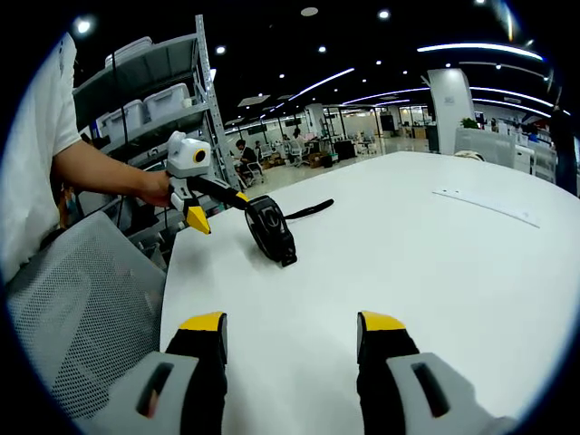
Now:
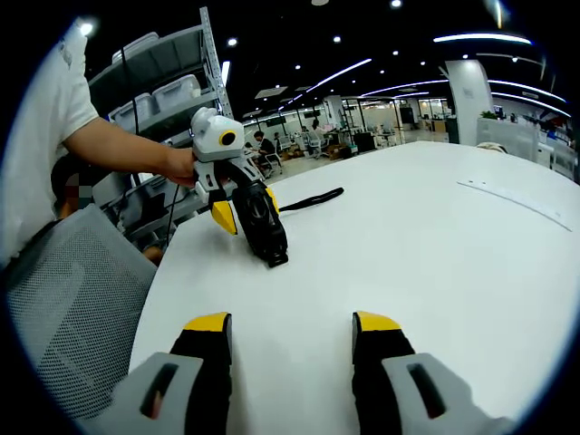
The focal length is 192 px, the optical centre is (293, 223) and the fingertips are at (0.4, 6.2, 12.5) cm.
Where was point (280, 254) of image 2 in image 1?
[290, 255]
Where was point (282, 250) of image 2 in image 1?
[292, 252]
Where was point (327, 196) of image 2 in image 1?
[320, 206]
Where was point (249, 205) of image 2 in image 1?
[265, 216]
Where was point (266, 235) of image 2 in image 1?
[279, 241]
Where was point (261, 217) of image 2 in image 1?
[275, 226]
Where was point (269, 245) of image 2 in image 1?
[281, 249]
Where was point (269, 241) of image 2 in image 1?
[281, 246]
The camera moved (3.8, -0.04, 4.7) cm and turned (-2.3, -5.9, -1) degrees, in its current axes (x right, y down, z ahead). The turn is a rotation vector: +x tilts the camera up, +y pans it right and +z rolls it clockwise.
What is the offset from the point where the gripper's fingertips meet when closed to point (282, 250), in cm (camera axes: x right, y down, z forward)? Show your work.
Same point in image 1: (292, 252)
Lens distortion: small
With the camera's turn undone = (292, 252) rotated by (2.3, 5.9, 1) degrees = (311, 244)
Parallax in x = 311 - 282 = 29 px
Pixels from centre = 311 - 293 = 18 px
Depth = (focal length * move right - pixels from centre * move ahead) / parallax = (192 * 3.8 - 18 * 4.7) / 29 = (729.6 - 84.6) / 29 = 645 / 29 = 22.2 cm
Right of the camera = (x - centre x) * depth / focal length = (282 - 293) * 22.2 / 192 = -1.3 cm
Down from the camera = (y - centre y) * depth / focal length = (250 - 223) * 22.2 / 192 = 3.1 cm
Offset = (right, down, depth) - fingertips = (-1.3, 3.1, 22.2) - (0.4, 6.2, 12.5) = (-1.7, -3.1, 9.7) cm
Between the fingers? no
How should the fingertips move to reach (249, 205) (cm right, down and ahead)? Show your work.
Same point in image 1: (265, 216)
Lens distortion: small
With the camera's turn undone = (265, 216) rotated by (2.3, 5.9, 1) degrees = (285, 208)
Parallax in x = 285 - 249 = 36 px
Pixels from centre = 285 - 293 = -8 px
Depth = (focal length * move right - pixels from centre * move ahead) / parallax = (192 * 3.8 - (-8) * 4.7) / 36 = (729.6 - (-37.6)) / 36 = 767.2 / 36 = 21.3 cm
Right of the camera = (x - centre x) * depth / focal length = (249 - 293) * 21.3 / 192 = -4.9 cm
Down from the camera = (y - centre y) * depth / focal length = (205 - 223) * 21.3 / 192 = -2.0 cm
Offset = (right, down, depth) - fingertips = (-4.9, -2.0, 21.3) - (0.4, 6.2, 12.5) = (-5.3, -8.2, 8.8) cm
Between the fingers? no
